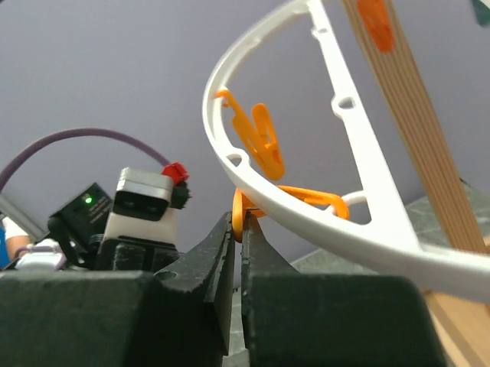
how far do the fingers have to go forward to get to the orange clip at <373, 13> 283 mm
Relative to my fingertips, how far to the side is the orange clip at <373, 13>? right 142 mm
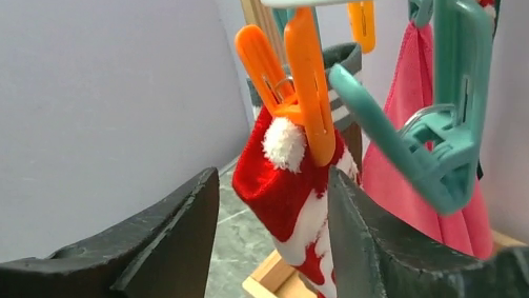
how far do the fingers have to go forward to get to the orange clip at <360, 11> 163 mm
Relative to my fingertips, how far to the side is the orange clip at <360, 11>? right 55 mm
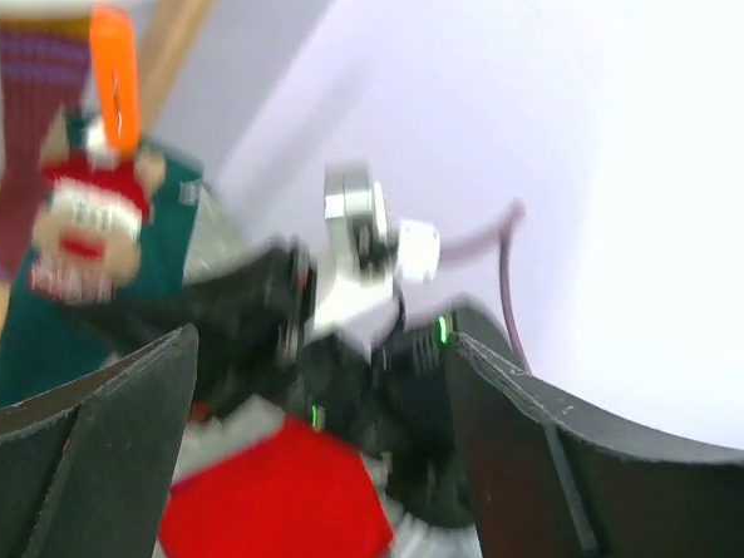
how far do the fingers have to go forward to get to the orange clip 95 mm
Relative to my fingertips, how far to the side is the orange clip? left 84 mm
